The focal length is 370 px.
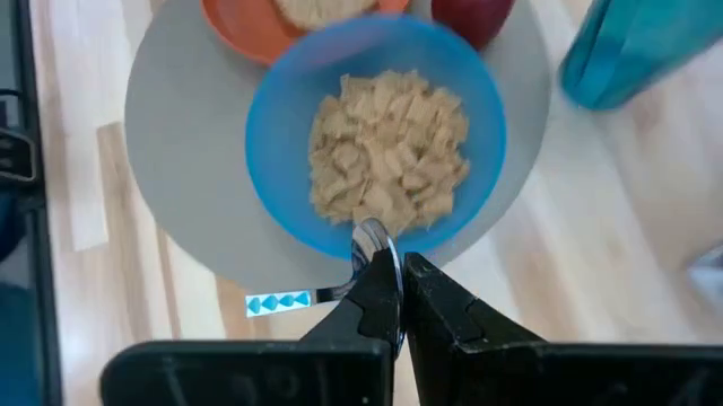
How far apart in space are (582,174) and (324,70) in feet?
0.715

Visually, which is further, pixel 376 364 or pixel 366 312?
pixel 366 312

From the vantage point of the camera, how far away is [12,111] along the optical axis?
34.5 cm

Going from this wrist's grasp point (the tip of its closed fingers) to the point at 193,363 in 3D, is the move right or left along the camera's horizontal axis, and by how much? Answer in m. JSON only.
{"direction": "left", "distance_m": 0.027}

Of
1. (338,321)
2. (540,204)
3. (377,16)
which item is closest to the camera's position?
(338,321)

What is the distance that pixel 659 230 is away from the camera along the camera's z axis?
0.271 meters

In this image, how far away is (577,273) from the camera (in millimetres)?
271

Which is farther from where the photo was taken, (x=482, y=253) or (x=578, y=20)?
(x=578, y=20)

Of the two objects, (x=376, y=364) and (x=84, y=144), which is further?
(x=84, y=144)

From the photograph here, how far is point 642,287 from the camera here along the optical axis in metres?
0.264

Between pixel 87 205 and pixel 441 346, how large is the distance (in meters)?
0.372

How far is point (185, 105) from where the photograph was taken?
0.335m

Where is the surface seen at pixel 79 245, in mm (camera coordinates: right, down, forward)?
(-254, 35, 318)

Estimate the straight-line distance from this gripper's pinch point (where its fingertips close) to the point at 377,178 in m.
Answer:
0.172

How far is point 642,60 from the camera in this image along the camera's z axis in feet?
0.745

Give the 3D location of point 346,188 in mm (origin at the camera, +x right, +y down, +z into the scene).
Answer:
(-16, -13, 281)

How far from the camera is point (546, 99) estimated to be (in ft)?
0.987

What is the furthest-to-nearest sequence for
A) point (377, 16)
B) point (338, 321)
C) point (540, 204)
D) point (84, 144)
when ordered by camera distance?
1. point (84, 144)
2. point (540, 204)
3. point (377, 16)
4. point (338, 321)

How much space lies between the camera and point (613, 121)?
0.957 feet

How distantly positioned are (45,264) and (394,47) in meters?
0.351

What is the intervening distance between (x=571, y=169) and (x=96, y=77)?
44.4cm

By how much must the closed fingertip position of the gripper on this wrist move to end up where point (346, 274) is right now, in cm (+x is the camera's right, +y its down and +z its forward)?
(-2.7, 3.6, 17.9)

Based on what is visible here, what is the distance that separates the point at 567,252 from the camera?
27.5cm

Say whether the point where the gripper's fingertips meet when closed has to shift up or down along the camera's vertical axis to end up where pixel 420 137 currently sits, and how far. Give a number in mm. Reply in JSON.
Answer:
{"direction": "up", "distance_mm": 70}

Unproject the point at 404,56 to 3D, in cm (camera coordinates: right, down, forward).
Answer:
(2.9, -11.5, 28.0)

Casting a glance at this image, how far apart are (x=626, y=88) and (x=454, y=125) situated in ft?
0.406

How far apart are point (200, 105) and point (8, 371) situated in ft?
0.897
